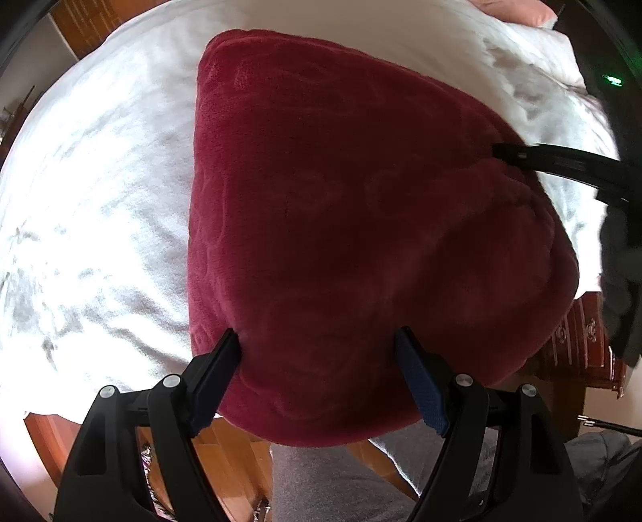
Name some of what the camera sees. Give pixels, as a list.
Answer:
- white bed [100,201]

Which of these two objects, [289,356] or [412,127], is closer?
[289,356]

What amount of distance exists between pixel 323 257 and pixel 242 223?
38mm

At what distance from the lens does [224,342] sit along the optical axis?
0.318ft

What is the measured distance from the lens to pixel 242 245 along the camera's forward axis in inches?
4.03

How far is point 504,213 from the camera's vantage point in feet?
0.455

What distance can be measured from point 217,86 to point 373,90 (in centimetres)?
9.6

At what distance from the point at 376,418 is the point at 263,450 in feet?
2.942

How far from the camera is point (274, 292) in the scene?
10.2cm

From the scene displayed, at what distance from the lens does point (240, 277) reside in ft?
0.335

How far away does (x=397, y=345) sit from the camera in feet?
0.363

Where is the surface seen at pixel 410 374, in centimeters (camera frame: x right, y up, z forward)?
(3.8, -4.5, 9.2)

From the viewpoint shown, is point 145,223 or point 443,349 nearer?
point 443,349

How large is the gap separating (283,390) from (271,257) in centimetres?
5.9

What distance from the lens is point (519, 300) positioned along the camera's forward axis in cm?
12.8

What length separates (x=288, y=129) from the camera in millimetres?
108

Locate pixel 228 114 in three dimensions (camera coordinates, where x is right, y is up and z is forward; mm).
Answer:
(-48, 79, 106)
